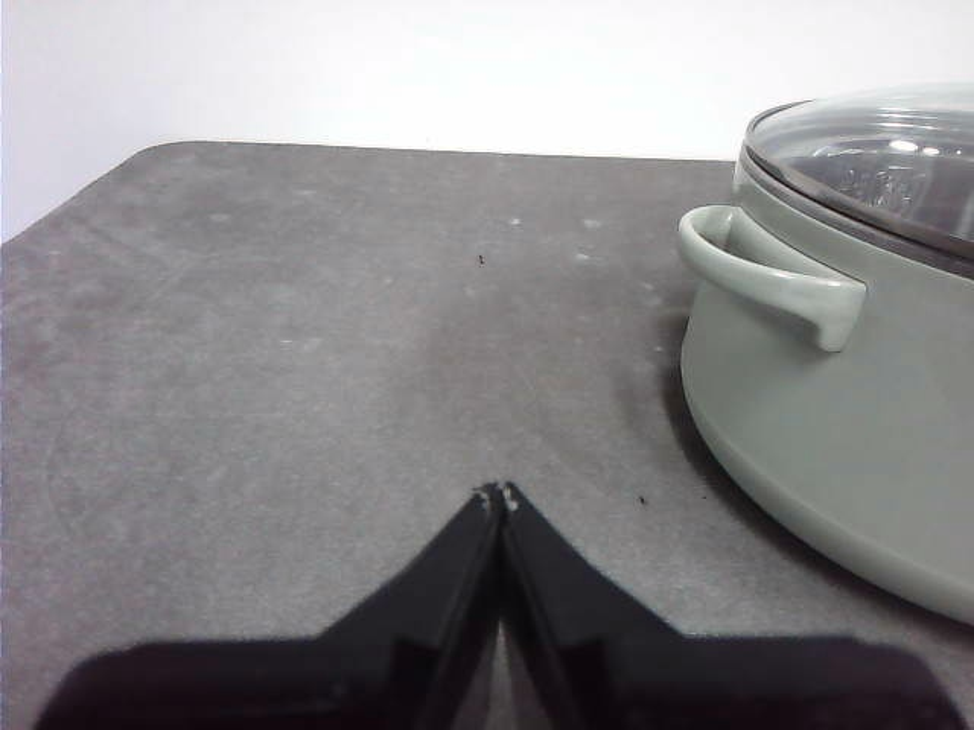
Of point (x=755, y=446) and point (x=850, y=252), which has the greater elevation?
point (x=850, y=252)
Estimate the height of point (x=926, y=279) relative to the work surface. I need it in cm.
13.1 cm
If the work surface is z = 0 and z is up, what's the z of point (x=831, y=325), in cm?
10.9 cm
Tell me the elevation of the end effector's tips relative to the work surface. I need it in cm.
11.9 cm
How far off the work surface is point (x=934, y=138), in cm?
13.1 cm
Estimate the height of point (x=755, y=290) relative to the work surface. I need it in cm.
11.7 cm
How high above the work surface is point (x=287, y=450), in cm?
0.0 cm
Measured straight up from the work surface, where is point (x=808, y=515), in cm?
3.3 cm
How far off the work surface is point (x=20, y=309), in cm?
0.0 cm
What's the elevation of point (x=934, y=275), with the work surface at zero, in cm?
13.3 cm
